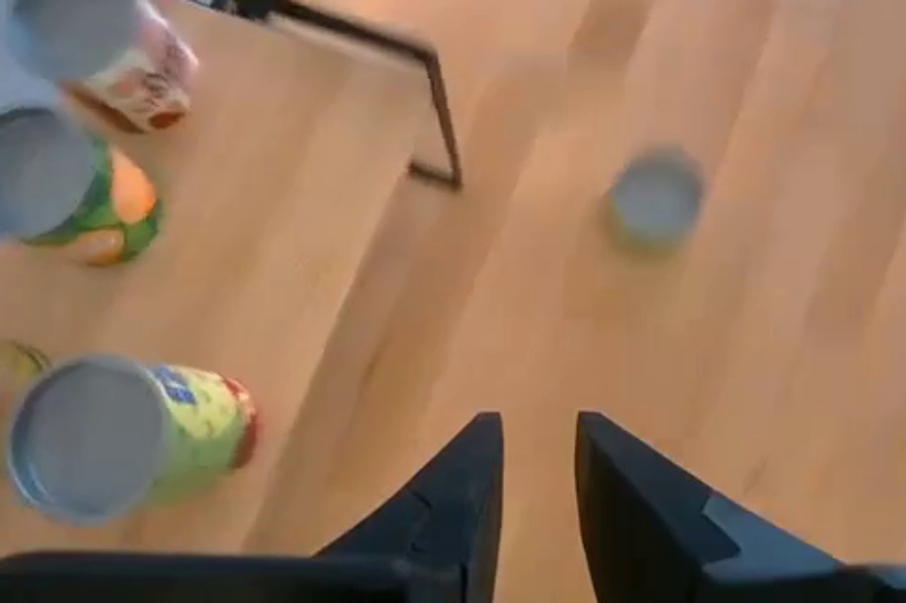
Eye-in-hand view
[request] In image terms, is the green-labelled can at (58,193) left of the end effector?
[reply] yes
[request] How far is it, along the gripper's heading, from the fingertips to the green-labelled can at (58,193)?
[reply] 7 in
